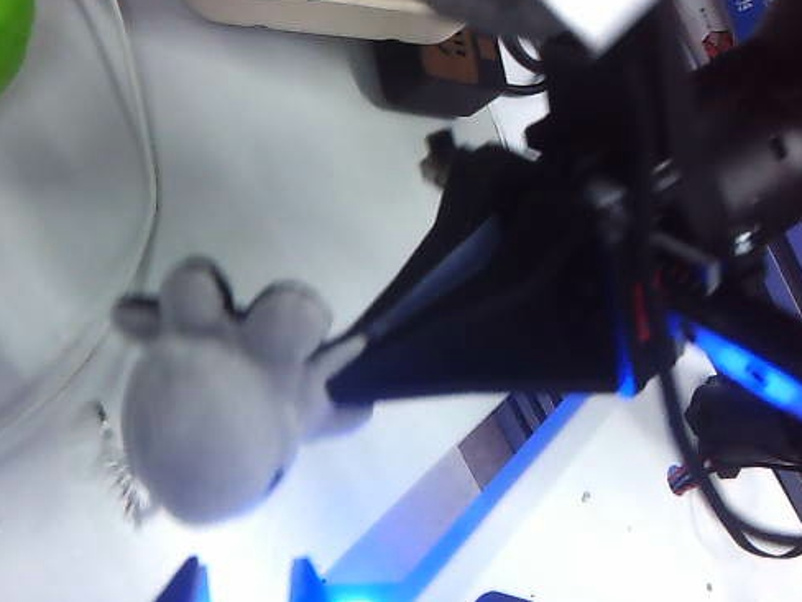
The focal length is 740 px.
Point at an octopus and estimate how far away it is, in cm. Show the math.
Location: (212, 410)
Edge pixels: (124, 454), (321, 296)
Apparent span = √((321 - 124)² + (454 - 296)²) = 253 px
True span ≈ 7.1 cm
Distance = focal length × true span / apparent span = 740 × 7.1 / 253 = 20.8 cm
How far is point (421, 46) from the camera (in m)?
0.407
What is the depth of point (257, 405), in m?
0.194
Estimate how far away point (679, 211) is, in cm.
19.5
